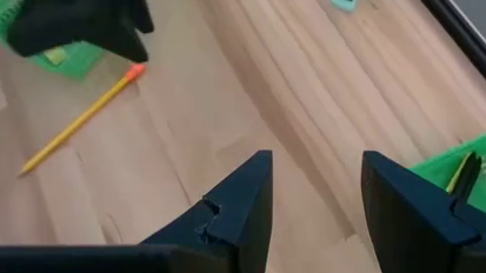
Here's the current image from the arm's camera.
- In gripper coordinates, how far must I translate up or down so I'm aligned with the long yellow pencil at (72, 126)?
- The gripper should go 12.3 cm down.
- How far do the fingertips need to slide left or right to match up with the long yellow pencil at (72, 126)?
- My estimate is 24.9 cm to the left.
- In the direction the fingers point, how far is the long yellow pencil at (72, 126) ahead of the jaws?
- About 29.4 cm, forward only.
